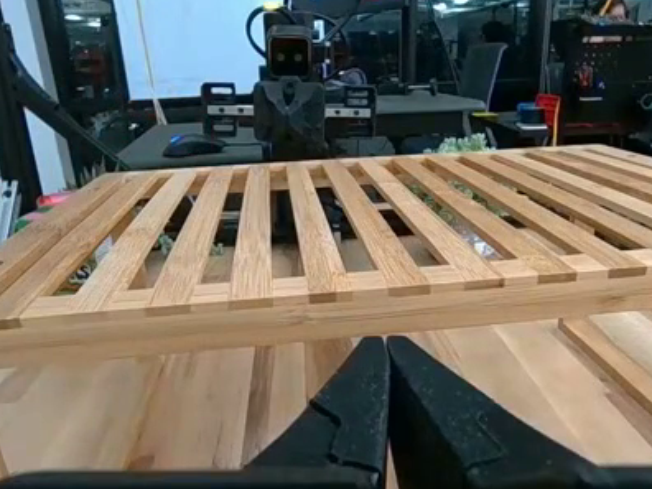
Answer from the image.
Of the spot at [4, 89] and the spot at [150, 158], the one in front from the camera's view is the spot at [4, 89].
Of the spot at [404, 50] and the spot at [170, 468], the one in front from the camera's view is the spot at [170, 468].
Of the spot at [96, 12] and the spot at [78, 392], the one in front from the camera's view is the spot at [78, 392].
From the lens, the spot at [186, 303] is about 17 cm away.
